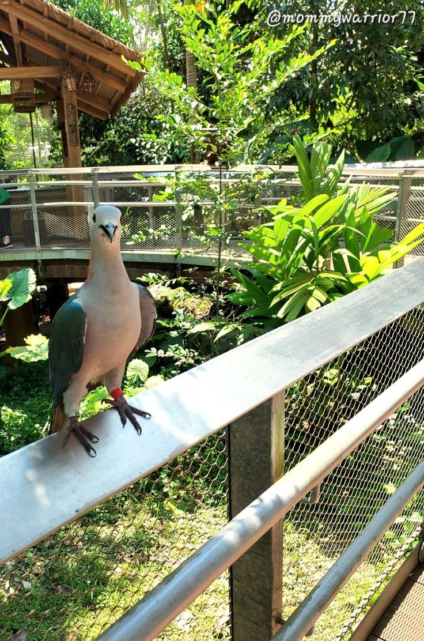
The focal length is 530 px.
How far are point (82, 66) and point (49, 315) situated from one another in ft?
14.2

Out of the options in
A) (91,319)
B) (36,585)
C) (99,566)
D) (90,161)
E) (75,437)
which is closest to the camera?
(75,437)

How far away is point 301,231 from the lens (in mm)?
4113

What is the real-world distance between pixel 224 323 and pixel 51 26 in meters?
5.53

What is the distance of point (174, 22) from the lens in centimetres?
1153

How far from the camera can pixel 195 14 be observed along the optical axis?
13.9ft

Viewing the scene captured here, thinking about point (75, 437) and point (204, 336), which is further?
point (204, 336)

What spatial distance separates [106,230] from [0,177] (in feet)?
25.1

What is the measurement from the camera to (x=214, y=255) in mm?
6543

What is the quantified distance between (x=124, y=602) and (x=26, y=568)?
0.55m

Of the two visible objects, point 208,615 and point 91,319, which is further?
point 208,615

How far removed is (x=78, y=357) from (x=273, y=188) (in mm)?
4926

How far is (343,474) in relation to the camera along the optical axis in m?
2.55

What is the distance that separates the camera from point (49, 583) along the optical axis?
1695mm

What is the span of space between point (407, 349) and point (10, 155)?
1823 cm

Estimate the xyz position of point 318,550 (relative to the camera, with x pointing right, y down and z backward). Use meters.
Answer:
(0.47, 1.01, -2.32)

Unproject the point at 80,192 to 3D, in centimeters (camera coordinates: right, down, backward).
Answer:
(-207, -202, -839)

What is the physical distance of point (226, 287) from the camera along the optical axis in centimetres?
566

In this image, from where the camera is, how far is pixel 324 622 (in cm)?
214

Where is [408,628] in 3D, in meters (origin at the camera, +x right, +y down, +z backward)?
(0.63, 0.98, -1.69)

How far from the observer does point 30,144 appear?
30.1 meters

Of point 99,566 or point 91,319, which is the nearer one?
point 91,319

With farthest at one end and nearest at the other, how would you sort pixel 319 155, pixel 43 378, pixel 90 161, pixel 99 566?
pixel 90 161, pixel 43 378, pixel 319 155, pixel 99 566
